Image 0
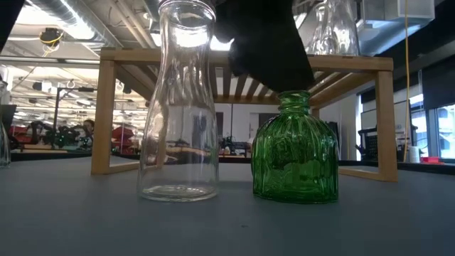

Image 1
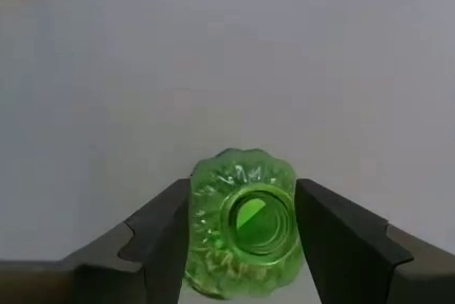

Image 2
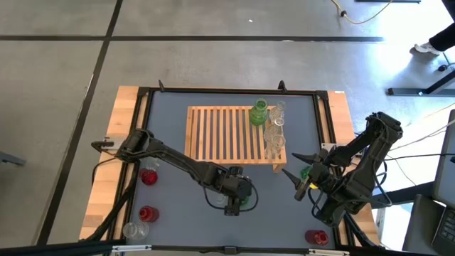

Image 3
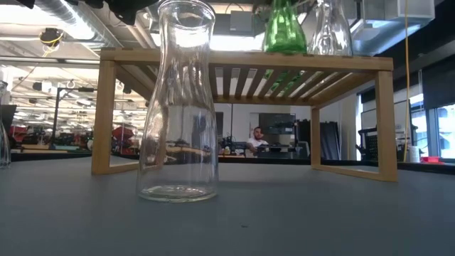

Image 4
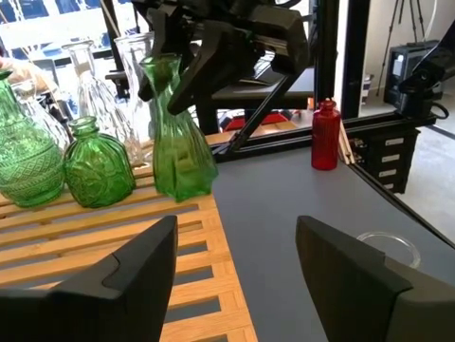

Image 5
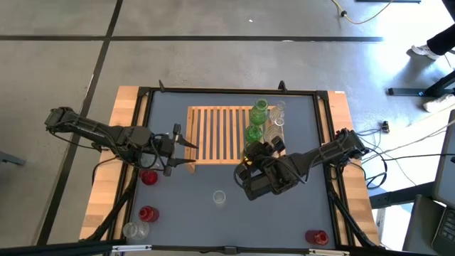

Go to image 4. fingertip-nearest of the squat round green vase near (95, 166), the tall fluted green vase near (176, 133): the tall fluted green vase
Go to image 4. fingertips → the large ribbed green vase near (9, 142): 11 inches
